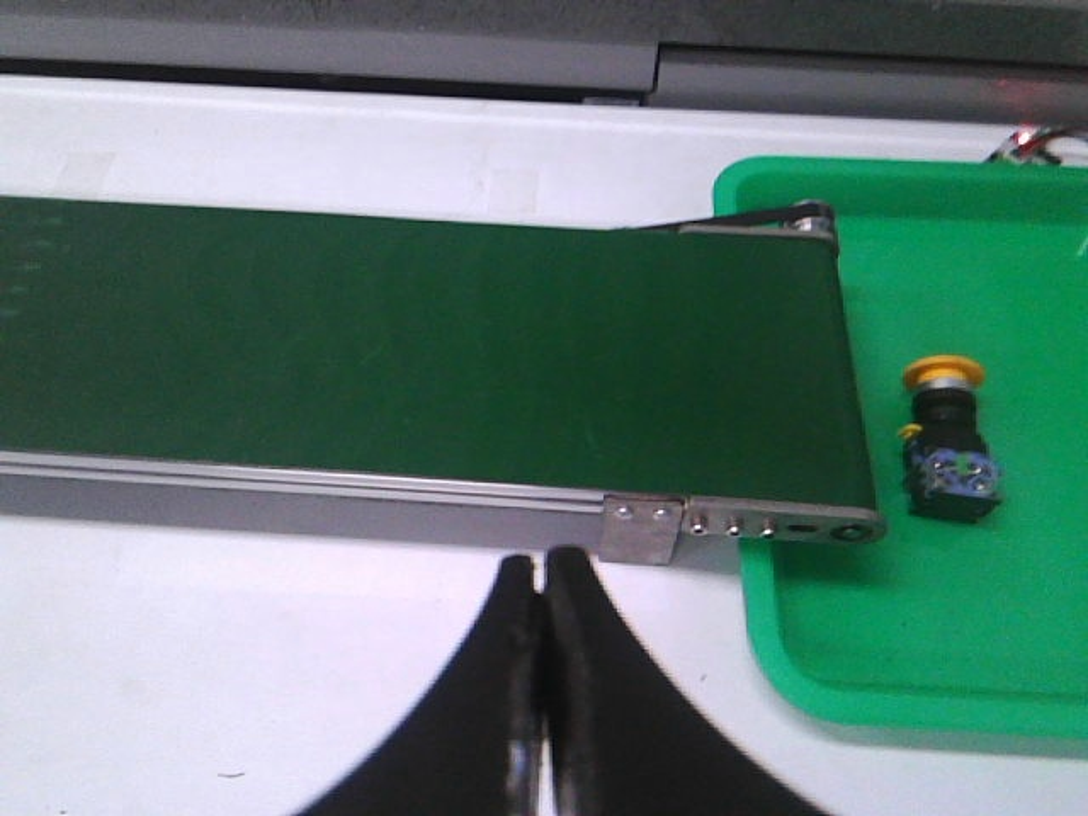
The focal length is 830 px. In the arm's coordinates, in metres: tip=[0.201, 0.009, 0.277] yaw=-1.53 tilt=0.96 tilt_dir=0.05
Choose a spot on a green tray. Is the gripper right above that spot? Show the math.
Green tray: at (946, 624)
Going straight down, the gripper lands: below the image
Offset right in the image ≈ 0.169 m
Offset up in the image ≈ 0.085 m
Image right, in the arm's axes = (cos(yaw), sin(yaw)) = (cos(-1.53), sin(-1.53)) = (0.041, -0.999)
Image up, in the arm's axes = (-sin(yaw), cos(yaw)) = (0.999, 0.041)
Move = offset right × image right + offset up × image up = 0.169 × (0.041, -0.999) + 0.085 × (0.999, 0.041) = (0.092, -0.165) m
Goal = tip + move = (0.201, 0.009) + (0.092, -0.165) = (0.293, -0.156) m
Distance to move = √(0.092² + (-0.165)²) = 0.189 m
Lined up (within 0.02 m)? 0.189 ≥ 0.02, so no
